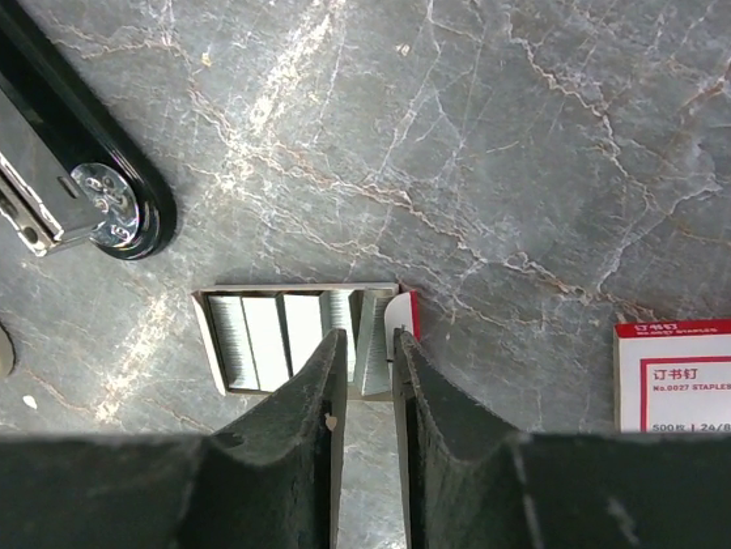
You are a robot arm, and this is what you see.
* **estimated depth of point <347, 333> (cm):** 17
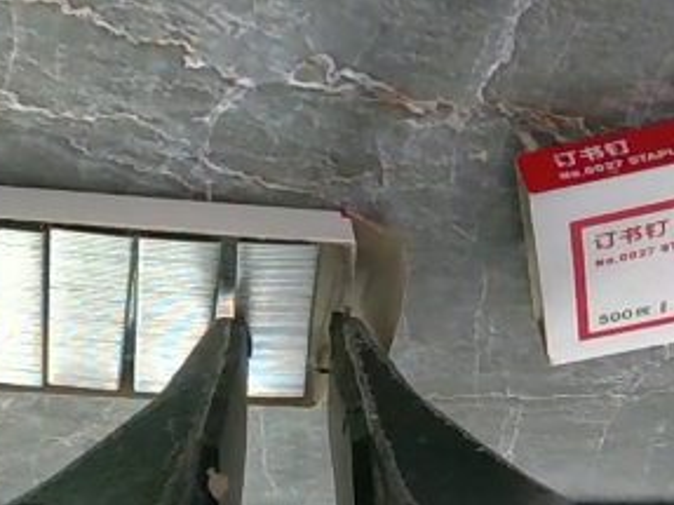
* **estimated depth of point <231, 294> (cm):** 15
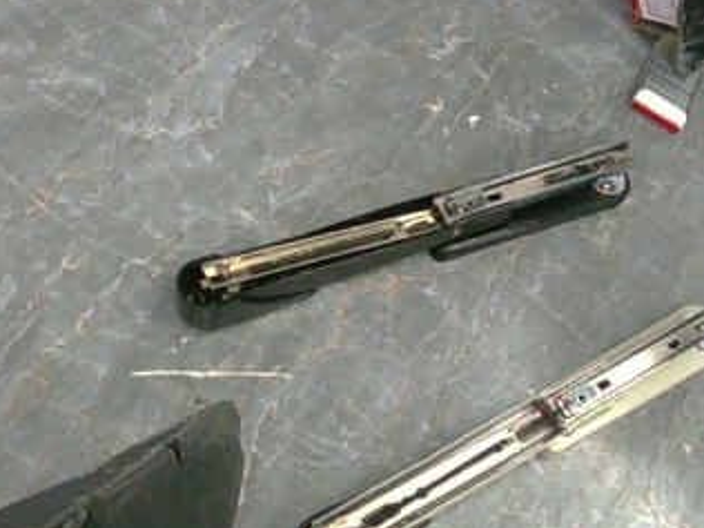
* **estimated depth of point <284, 248> (cm):** 43
